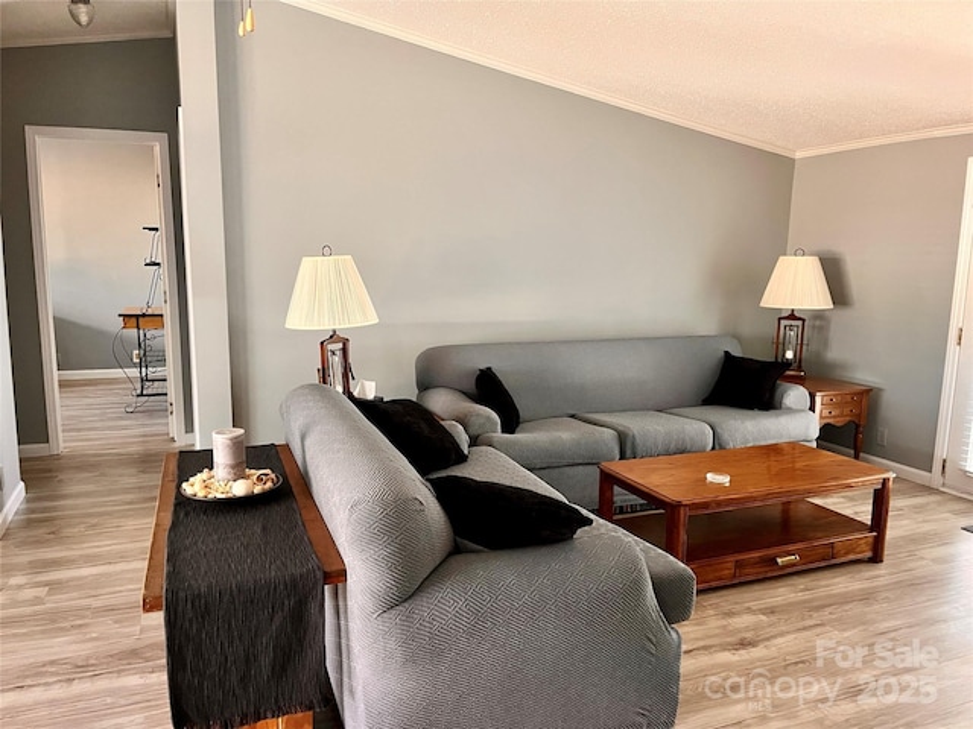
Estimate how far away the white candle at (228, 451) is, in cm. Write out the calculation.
Endpoints: (228, 428), (230, 481)
True size ~ 16.2 cm
Size in the image = sqrt((230 - 228)**2 + (481 - 428)**2) = 53 px
Focal length ~ 740 px
Distance = focal length * true size / size in the image = 740 * 16.2 / 53 = 226.2 cm
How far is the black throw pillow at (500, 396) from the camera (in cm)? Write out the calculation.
Endpoints: (477, 372), (517, 429)
True size ~ 38.8 cm
Size in the image = sqrt((517 - 477)**2 + (429 - 372)**2) = 70 px
Distance = focal length * true size / size in the image = 740 * 38.8 / 70 = 410.2 cm
